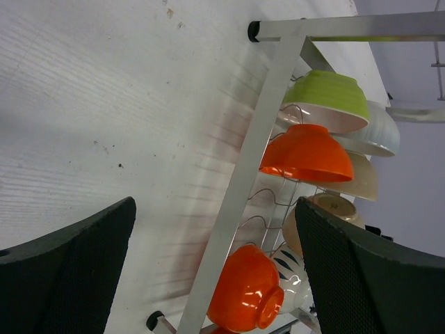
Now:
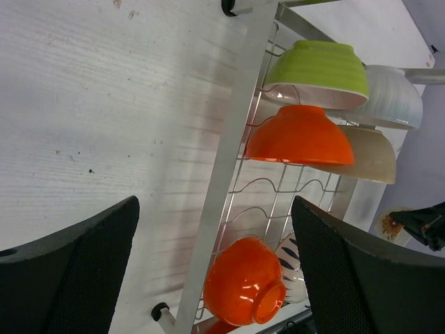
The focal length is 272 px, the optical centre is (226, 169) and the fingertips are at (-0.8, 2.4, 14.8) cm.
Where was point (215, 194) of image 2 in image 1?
[234, 198]
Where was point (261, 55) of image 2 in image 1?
[288, 76]
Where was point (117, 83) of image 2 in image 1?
[157, 84]
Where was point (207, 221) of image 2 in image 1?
[224, 225]
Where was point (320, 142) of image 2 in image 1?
[327, 155]
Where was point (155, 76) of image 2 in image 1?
[188, 83]
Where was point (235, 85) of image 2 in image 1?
[260, 100]
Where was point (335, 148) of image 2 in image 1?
[340, 162]
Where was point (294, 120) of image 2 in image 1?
[305, 136]
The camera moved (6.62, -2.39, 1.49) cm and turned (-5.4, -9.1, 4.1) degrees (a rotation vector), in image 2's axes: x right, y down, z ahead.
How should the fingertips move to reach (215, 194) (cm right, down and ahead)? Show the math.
Match in image 1: (234, 198)
Lens distortion: small
Without the rotation = (234, 198) rotated by (5.4, 9.1, -4.1) degrees = (279, 170)
Shift in x = 279 - 215 = 64 px
Pixels from centre = 279 - 226 = 53 px
Depth = (focal length * move right - pixels from centre * move ahead) / shift = (272 * 6.62 - 53 * 1.49) / 64 = (1800.64 - 78.97) / 64 = 1721.67 / 64 = 26.9 cm
Right of the camera = (x - centre x) * depth / focal length = (215 - 226) * 26.9 / 272 = -1.1 cm
Down from the camera = (y - centre y) * depth / focal length = (194 - 169) * 26.9 / 272 = 2.5 cm
From the fingertips = (right, down, depth) - fingertips = (-1.1, 2.5, 26.9) - (-0.8, 2.4, 14.8) = (-0.3, 0.1, 12.1) cm
Would the fingertips close on that exact spot? no
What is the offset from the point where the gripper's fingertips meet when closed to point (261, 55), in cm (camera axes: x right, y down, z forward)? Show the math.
Match in image 1: (288, 76)
Lens distortion: small
Without the rotation = (288, 76) rotated by (5.4, 9.1, -4.1) degrees = (331, 34)
Shift in x = 331 - 261 = 70 px
Pixels from centre = 331 - 226 = 105 px
Depth = (focal length * move right - pixels from centre * move ahead) / shift = (272 * 6.62 - 105 * 1.49) / 70 = (1800.64 - 156.45) / 70 = 1644.19 / 70 = 23.5 cm
Right of the camera = (x - centre x) * depth / focal length = (261 - 226) * 23.5 / 272 = 3.0 cm
Down from the camera = (y - centre y) * depth / focal length = (55 - 169) * 23.5 / 272 = -9.8 cm
From the fingertips = (right, down, depth) - fingertips = (3.0, -9.8, 23.5) - (-0.8, 2.4, 14.8) = (3.8, -12.2, 8.7) cm
Would the fingertips close on that exact spot? no
